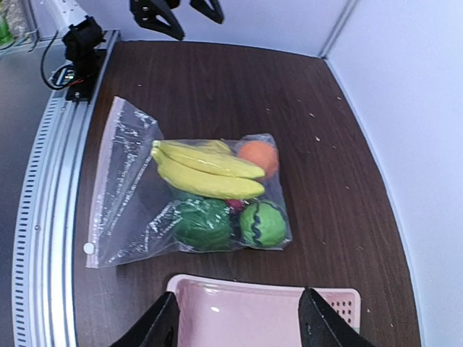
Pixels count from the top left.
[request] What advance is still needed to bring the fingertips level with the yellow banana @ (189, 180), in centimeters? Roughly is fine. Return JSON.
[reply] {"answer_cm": 24}
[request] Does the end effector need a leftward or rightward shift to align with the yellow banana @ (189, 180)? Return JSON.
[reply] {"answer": "left"}
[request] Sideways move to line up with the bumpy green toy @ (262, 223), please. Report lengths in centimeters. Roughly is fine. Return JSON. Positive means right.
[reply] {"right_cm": 4}
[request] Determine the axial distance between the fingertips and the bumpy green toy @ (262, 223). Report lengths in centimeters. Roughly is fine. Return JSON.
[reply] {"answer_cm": 24}
